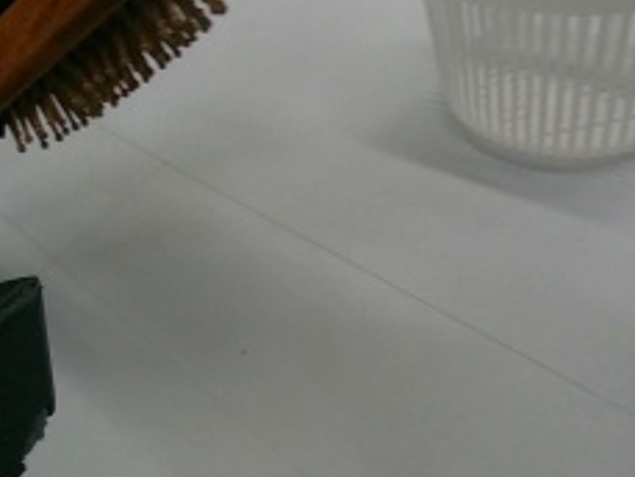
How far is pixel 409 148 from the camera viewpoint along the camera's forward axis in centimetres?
34.0

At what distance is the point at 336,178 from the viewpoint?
341 millimetres

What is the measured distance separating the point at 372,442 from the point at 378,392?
0.022m

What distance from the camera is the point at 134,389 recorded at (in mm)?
283

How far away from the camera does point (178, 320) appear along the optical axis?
0.998 feet

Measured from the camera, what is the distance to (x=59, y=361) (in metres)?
0.307

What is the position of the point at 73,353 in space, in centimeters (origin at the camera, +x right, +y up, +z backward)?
(-12.9, -6.1, -30.8)

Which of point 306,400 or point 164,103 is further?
point 164,103

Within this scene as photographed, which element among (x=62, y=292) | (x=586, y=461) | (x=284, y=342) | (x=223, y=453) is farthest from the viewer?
(x=62, y=292)

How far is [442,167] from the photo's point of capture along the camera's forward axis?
324 millimetres

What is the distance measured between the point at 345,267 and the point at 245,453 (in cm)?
10.1

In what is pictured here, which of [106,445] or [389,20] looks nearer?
[106,445]

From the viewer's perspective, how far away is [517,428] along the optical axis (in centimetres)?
22.6

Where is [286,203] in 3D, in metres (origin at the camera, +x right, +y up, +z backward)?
(-0.018, 0.019, -0.339)

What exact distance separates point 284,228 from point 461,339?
0.117 metres

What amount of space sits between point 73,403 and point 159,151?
0.184m

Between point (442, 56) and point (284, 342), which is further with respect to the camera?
point (442, 56)

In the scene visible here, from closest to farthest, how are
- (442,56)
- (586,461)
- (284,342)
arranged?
(586,461) < (284,342) < (442,56)

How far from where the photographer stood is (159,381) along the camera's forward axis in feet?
0.927

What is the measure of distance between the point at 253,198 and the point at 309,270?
0.070 m

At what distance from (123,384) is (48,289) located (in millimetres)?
95

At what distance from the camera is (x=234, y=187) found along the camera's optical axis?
1.187 feet

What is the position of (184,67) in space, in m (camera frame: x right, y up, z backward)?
(-0.103, 0.131, -0.466)
